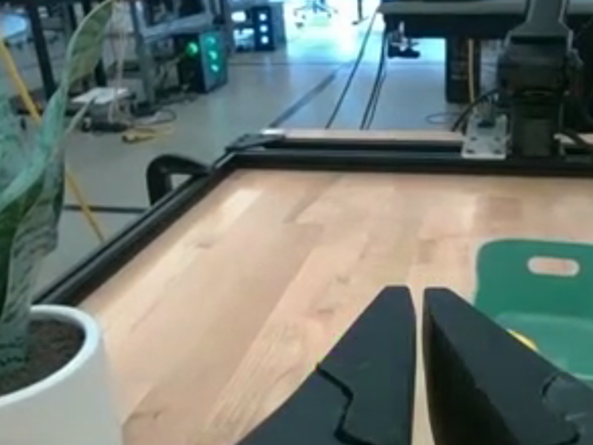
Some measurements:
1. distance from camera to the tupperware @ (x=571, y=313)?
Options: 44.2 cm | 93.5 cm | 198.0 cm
44.2 cm
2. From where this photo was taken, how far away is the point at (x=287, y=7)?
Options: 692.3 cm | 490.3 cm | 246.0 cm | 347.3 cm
490.3 cm
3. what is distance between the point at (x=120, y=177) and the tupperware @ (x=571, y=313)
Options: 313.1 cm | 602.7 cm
313.1 cm
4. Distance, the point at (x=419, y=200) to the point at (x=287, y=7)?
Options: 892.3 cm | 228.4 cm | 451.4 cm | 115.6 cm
451.4 cm
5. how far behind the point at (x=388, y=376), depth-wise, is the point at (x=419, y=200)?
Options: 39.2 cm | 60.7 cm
60.7 cm
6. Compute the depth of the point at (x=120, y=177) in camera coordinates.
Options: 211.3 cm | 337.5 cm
337.5 cm
